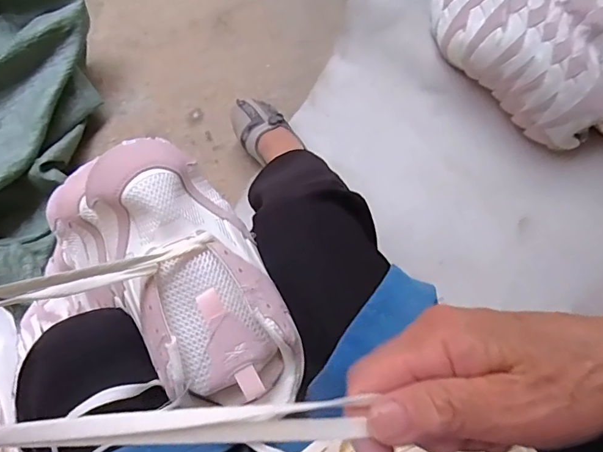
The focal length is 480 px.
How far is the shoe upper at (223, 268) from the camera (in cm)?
36.0
